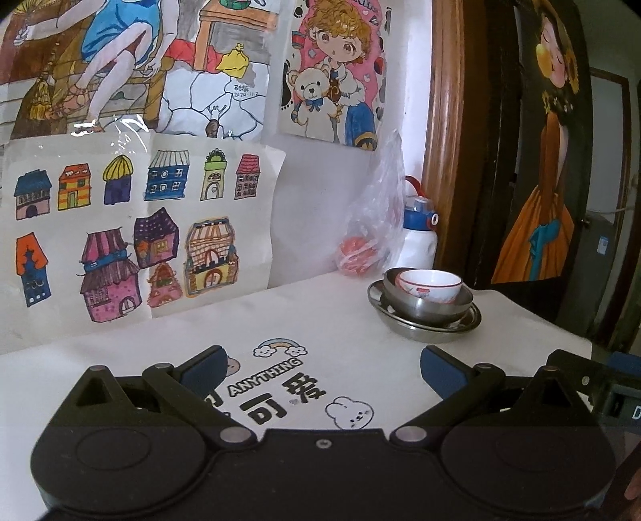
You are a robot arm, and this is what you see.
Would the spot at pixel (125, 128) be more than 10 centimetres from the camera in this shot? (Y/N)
Y
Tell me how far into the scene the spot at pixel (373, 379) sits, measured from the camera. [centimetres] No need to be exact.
The camera sees the spot at pixel (373, 379) at a depth of 30 centimetres.
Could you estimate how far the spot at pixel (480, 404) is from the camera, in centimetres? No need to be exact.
The estimated depth of the spot at pixel (480, 404) from the camera is 7 centimetres.
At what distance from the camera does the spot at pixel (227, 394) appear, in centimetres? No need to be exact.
The spot at pixel (227, 394) has a depth from the camera of 25 centimetres.
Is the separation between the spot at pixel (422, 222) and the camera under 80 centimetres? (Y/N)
Y
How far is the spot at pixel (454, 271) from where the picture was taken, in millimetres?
The spot at pixel (454, 271) lies at roughly 726 millimetres from the camera.
